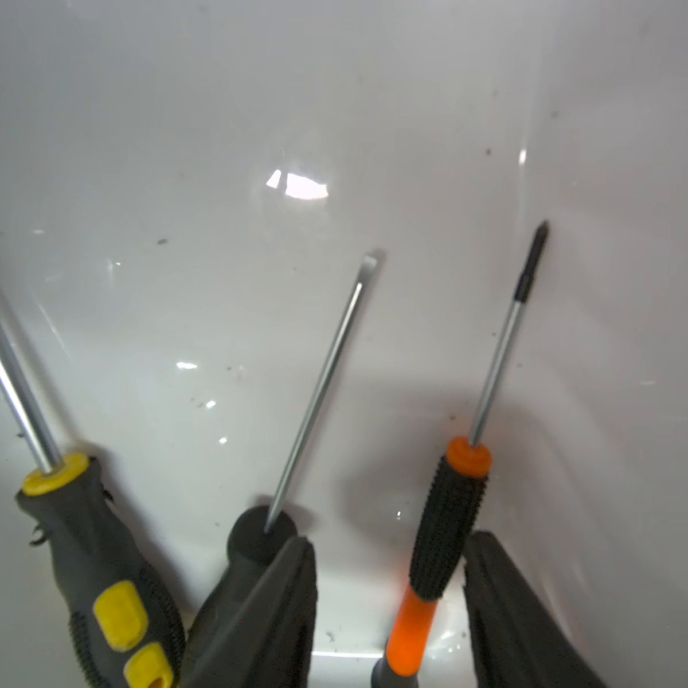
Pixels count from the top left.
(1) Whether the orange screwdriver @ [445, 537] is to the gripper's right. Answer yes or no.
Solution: Yes
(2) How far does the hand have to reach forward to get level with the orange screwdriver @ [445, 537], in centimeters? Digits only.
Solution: 1
